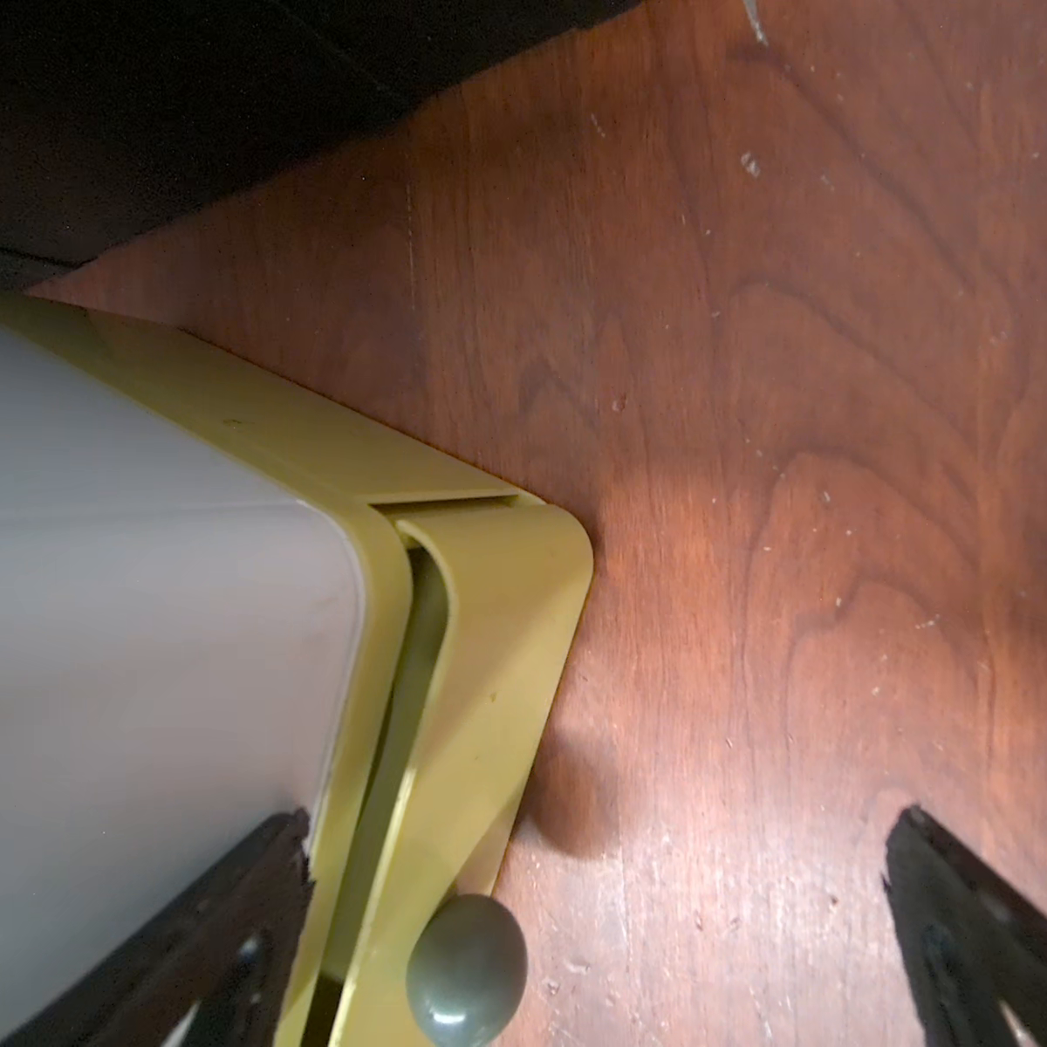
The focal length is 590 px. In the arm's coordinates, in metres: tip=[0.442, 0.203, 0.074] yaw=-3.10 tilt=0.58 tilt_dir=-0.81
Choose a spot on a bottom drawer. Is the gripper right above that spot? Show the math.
Bottom drawer: pixel (488, 615)
Spot straight below the gripper: (702, 716)
Error right in the image ≈ -0.030 m
Error up in the image ≈ 0.031 m
Image right, in the arm's axes = (cos(yaw), sin(yaw)) = (cos(-3.10), sin(-3.10)) = (-0.999, -0.042)
Image up, in the arm's axes = (-sin(yaw), cos(yaw)) = (0.042, -0.999)
Move = error right × image right + error up × image up = -0.030 × (-0.999, -0.042) + 0.031 × (0.042, -0.999) = (0.031, -0.030) m
Target = tip + move = (0.442, 0.203) + (0.031, -0.030) = (0.473, 0.173) m
Distance to move = √(0.031² + (-0.030)²) = 0.043 m
Lined up (within 0.02 m)? 0.043 ≥ 0.02, so no
